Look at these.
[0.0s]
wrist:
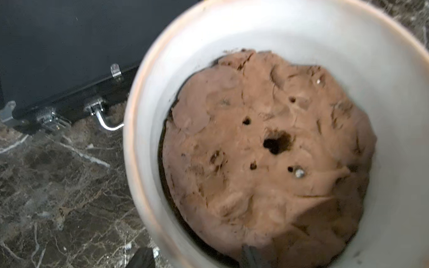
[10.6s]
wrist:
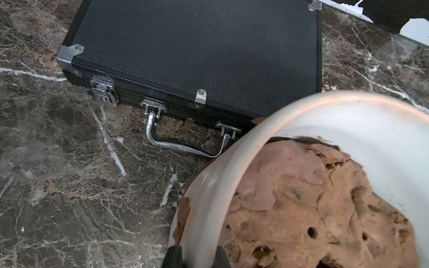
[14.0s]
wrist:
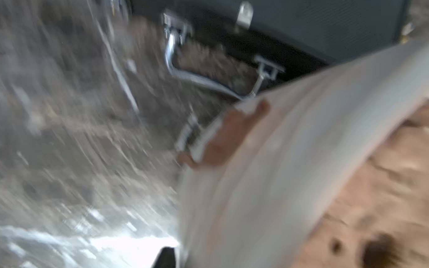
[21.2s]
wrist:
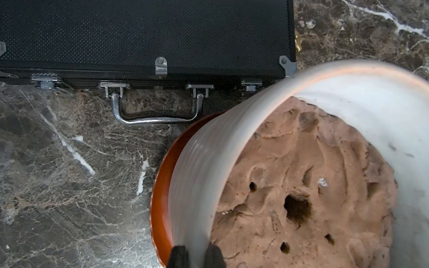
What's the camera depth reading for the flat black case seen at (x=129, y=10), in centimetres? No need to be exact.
19 centimeters
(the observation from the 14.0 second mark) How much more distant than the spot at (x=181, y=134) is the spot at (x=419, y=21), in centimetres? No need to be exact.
9 centimeters
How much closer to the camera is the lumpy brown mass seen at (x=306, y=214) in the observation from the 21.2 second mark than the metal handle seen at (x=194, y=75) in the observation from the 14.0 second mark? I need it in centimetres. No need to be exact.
8 centimeters
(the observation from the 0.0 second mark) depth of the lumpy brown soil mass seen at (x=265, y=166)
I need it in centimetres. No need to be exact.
17 centimeters
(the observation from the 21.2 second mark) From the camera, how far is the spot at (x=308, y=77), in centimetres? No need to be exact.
9 centimeters
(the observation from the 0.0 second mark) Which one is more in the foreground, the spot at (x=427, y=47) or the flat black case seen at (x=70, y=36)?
the flat black case seen at (x=70, y=36)
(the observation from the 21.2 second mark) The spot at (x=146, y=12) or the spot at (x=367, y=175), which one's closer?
the spot at (x=367, y=175)
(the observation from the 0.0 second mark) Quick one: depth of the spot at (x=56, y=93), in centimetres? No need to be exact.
24 centimeters
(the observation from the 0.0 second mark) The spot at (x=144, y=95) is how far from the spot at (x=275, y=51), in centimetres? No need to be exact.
14 centimeters
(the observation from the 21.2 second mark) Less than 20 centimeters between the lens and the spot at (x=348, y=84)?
yes
